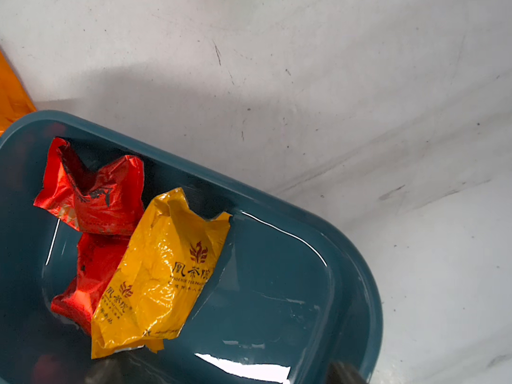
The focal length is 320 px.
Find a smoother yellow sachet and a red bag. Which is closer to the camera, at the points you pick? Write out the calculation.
Smoother yellow sachet: pixel (166, 266), depth ~ 17.7 cm
Red bag: pixel (100, 251), depth ~ 21.9 cm
Depths: 17.7 < 21.9
Answer: smoother yellow sachet
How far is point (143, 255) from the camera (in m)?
0.187
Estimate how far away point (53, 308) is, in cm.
23.3
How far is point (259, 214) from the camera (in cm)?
21.1
